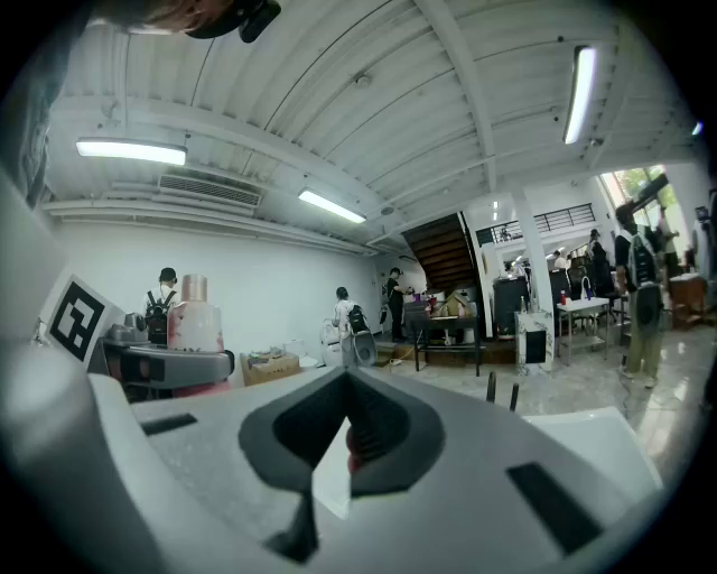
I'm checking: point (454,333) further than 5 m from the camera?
Nope

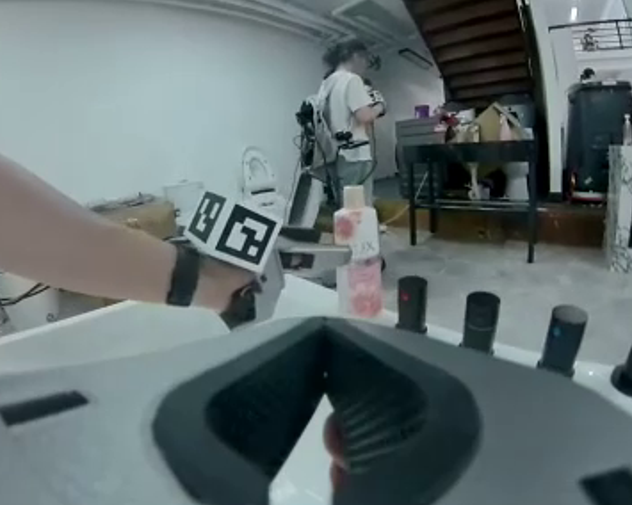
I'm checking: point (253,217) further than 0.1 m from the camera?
Yep

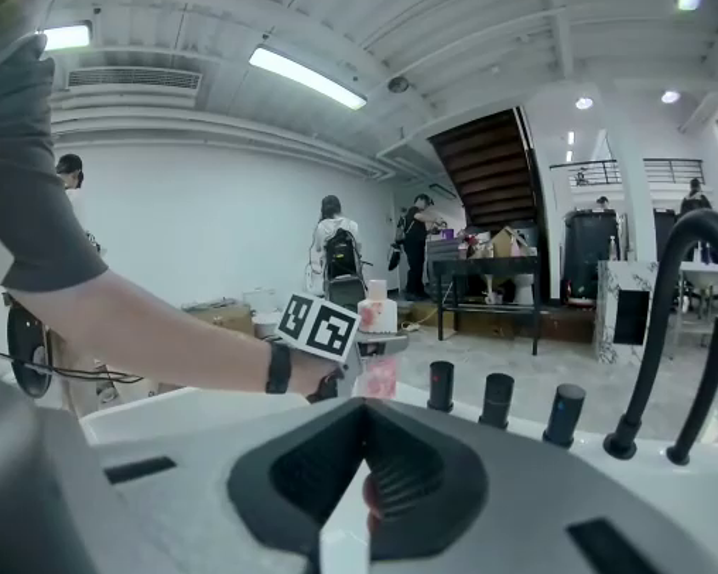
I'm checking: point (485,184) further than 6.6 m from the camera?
Nope

